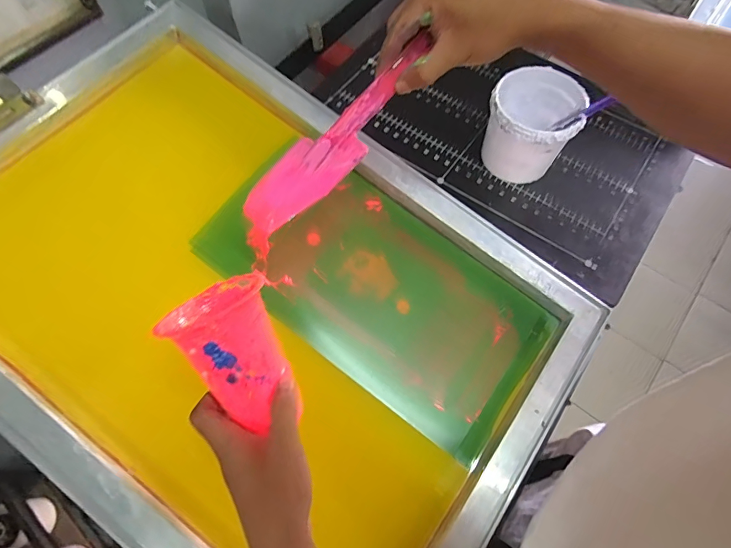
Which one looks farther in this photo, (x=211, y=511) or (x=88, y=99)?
(x=88, y=99)

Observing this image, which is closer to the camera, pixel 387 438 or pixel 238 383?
pixel 238 383

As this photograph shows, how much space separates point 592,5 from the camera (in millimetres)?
332

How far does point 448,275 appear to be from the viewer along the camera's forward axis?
509 millimetres

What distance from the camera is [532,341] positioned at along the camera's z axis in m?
0.495

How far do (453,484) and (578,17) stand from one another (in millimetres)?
421

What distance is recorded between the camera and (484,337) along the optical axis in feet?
1.612

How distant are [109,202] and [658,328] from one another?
4.997 feet

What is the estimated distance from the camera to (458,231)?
505mm

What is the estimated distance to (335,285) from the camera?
0.494 meters

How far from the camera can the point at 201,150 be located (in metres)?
0.543

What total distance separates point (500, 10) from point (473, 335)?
0.312 metres

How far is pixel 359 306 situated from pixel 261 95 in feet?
0.959

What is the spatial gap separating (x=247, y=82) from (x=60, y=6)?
271 millimetres

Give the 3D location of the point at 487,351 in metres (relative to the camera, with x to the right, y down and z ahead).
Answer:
(0.135, 0.086, 0.487)

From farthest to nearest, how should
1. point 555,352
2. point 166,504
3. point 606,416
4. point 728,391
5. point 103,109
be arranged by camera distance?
point 606,416, point 103,109, point 555,352, point 166,504, point 728,391

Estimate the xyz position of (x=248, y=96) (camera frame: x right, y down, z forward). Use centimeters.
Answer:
(-14.6, -22.3, 55.4)

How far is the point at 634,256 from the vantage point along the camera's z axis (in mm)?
632

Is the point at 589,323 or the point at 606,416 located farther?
the point at 606,416

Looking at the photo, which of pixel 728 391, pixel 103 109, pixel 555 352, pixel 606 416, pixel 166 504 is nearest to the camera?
pixel 728 391

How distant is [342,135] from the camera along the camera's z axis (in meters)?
0.392

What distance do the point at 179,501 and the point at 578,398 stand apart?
121.5 centimetres

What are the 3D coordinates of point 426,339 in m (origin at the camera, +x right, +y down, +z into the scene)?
(0.069, 0.073, 0.492)
